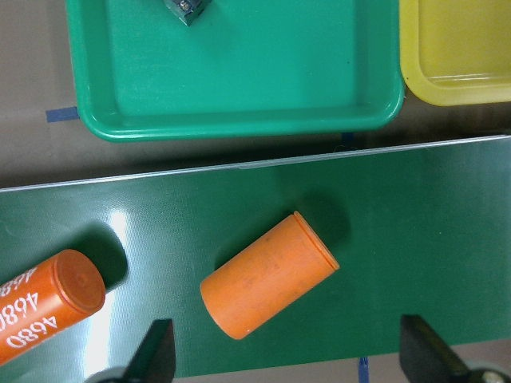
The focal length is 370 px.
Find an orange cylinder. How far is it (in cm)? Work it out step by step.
Position in the image: (288, 261)
Opposite edges: (212, 318), (319, 238)
Span in the image = √((319 - 212)² + (318 - 238)²) = 134 px
Real span ≈ 8.4 cm
Depth = focal length × real span / span in the image = 370 × 8.4 / 134 = 23.2 cm
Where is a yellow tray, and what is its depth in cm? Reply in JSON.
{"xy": [455, 40], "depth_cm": 30.5}
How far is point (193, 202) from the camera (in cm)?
25.5
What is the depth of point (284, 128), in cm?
28.9
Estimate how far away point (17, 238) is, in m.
0.256
